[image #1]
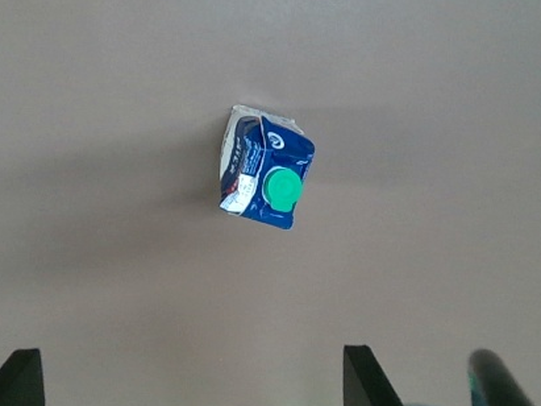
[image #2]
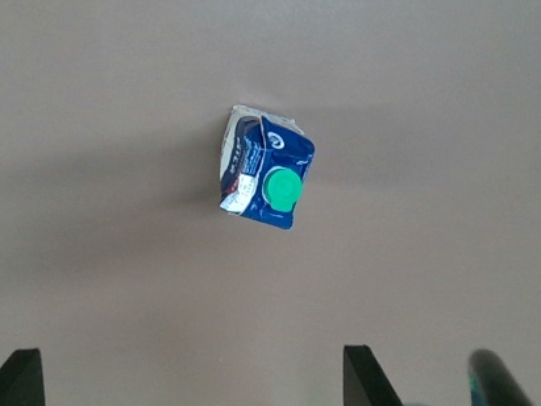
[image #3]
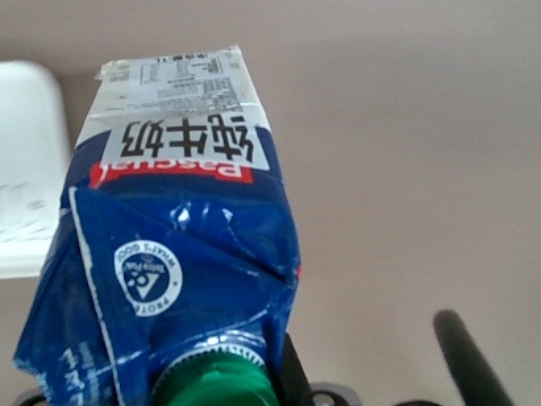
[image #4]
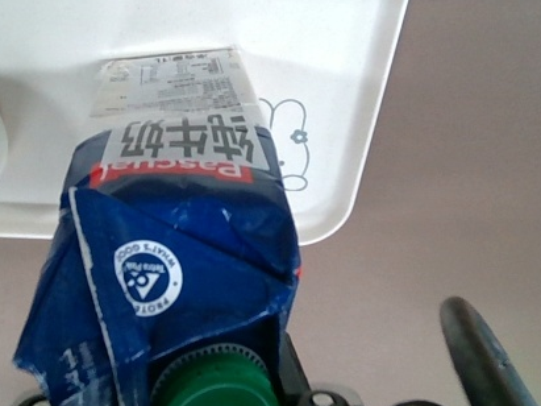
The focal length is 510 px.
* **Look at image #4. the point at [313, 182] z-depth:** 33 cm
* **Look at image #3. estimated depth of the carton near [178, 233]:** 12 cm
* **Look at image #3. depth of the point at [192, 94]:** 21 cm
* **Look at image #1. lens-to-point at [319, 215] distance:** 64 cm
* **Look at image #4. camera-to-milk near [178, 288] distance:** 11 cm
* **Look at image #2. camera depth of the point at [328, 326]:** 69 cm
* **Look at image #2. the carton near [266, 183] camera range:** 42 cm
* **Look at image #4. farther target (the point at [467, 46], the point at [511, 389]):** The point at [467, 46]
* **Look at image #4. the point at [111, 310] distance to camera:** 11 cm
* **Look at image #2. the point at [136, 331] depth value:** 67 cm
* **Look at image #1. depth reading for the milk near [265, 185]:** 42 cm
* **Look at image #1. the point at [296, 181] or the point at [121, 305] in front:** The point at [296, 181]
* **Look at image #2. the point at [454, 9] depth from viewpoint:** 59 cm
